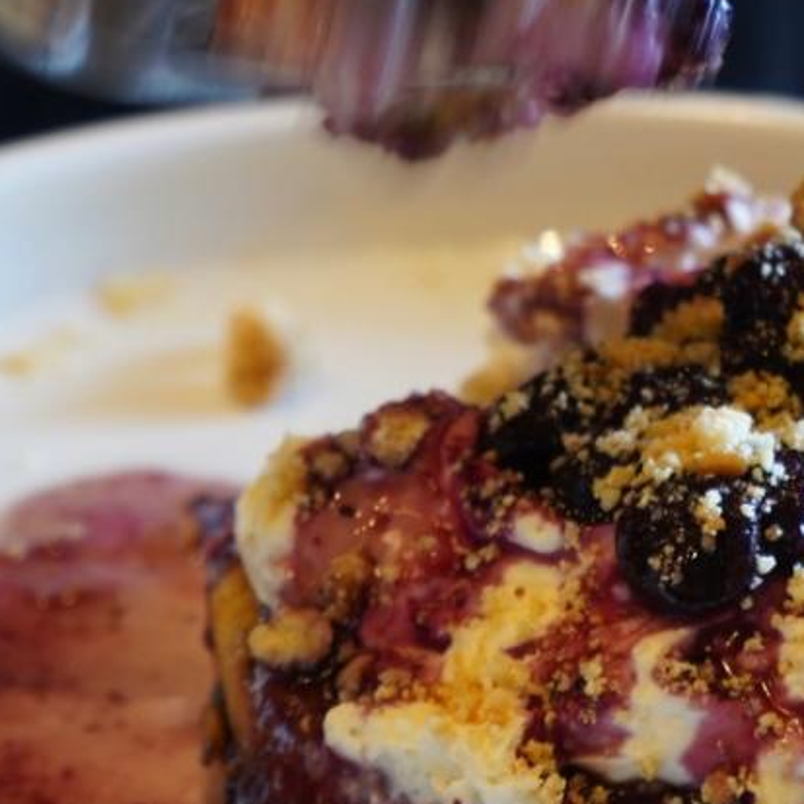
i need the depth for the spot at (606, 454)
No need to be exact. 31 cm
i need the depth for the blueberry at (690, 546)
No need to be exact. 29 cm
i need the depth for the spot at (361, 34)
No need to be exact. 30 cm
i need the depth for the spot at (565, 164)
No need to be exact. 44 cm
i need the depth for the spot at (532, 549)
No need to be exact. 31 cm
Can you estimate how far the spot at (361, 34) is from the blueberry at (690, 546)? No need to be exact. 5 cm
